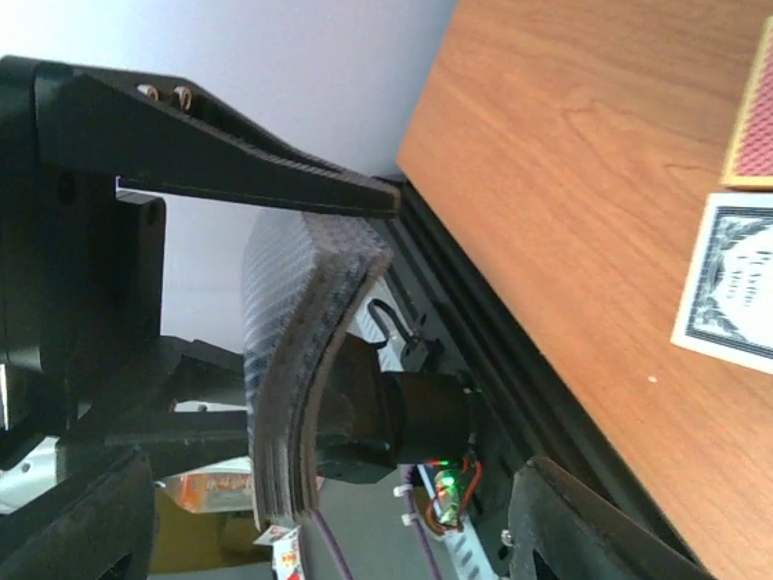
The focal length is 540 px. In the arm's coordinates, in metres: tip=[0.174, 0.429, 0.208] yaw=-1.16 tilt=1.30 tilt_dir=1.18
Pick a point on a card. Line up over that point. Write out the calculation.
Card: at (725, 312)
Spot straight below the gripper: right of the picture
Offset right in the picture ≈ -0.038 m
Offset up in the picture ≈ 0.060 m
Picture right, in the arm's axes = (cos(yaw), sin(yaw)) = (cos(-1.16), sin(-1.16)) = (0.399, -0.917)
Picture up, in the arm's axes = (-sin(yaw), cos(yaw)) = (0.917, 0.399)
Move = offset right × picture right + offset up × picture up = -0.038 × (0.399, -0.917) + 0.060 × (0.917, 0.399) = (0.040, 0.059) m
New position = tip + move = (0.174, 0.429) + (0.040, 0.059) = (0.214, 0.488) m
Length of the move = √(0.040² + 0.059²) = 0.071 m
Lined up to begin with (within 0.02 m)? 0.071 ≥ 0.02, so no
